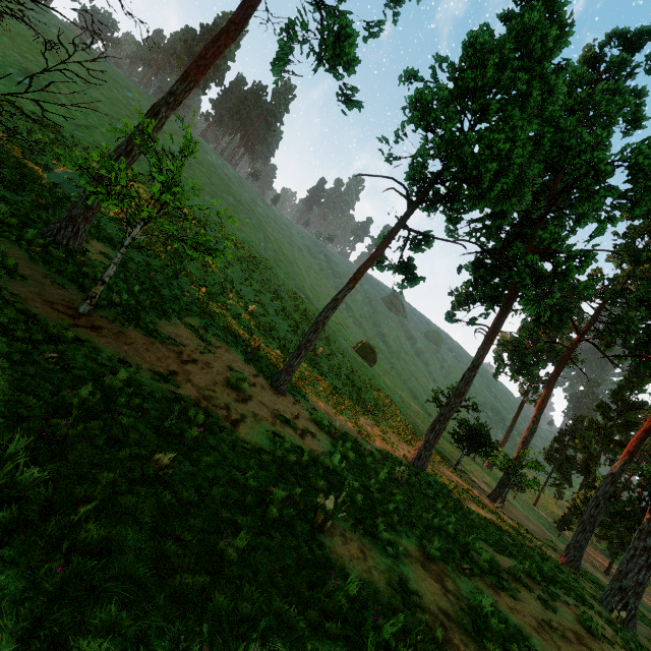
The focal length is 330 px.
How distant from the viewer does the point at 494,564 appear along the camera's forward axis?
31.6ft

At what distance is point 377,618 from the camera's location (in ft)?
15.1

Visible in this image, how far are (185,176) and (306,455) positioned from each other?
44075 mm

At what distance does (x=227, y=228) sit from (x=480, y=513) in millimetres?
34932

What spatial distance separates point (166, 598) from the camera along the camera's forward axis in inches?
128

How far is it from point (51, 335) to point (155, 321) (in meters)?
4.88

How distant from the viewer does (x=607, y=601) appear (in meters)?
14.8

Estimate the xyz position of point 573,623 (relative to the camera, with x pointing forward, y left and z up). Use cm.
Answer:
(892, -679, -816)

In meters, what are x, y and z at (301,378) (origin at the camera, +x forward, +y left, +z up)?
(21.11, 1.55, -3.46)

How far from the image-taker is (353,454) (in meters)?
11.3

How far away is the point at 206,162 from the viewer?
5638cm

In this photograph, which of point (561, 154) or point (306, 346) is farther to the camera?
point (561, 154)

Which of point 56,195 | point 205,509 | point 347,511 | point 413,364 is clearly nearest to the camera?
point 205,509

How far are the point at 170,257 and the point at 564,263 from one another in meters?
22.1

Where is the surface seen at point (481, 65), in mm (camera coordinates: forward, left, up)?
(15492, -7431, 12370)

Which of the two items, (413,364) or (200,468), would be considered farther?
(413,364)

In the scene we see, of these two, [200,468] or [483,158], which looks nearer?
[200,468]

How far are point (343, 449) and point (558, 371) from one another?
93.2 feet

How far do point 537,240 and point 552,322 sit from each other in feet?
30.9

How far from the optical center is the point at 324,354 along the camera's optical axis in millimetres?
30734

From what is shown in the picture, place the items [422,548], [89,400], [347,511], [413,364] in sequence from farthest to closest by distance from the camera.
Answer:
1. [413,364]
2. [422,548]
3. [347,511]
4. [89,400]

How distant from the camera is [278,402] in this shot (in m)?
12.7

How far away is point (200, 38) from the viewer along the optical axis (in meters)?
72.7
